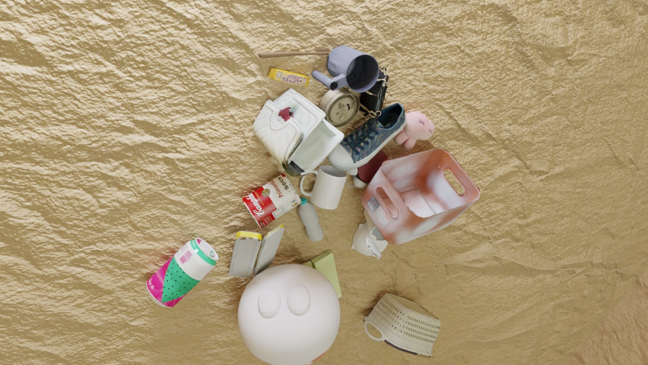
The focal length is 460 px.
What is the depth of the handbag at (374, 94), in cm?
111.4
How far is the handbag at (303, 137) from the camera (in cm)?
99.9
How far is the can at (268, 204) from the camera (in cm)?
112.4
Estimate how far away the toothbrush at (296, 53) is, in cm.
101.6
